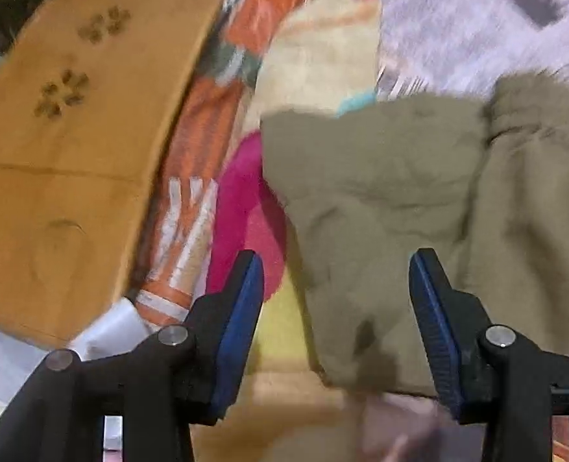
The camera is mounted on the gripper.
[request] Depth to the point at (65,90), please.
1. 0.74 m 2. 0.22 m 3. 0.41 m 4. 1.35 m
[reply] 3.
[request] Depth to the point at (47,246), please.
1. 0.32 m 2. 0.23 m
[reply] 1.
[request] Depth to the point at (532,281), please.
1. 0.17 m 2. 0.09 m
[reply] 1.
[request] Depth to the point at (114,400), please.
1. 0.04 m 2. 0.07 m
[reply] 2.
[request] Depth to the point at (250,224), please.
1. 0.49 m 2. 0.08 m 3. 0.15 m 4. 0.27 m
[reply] 4.
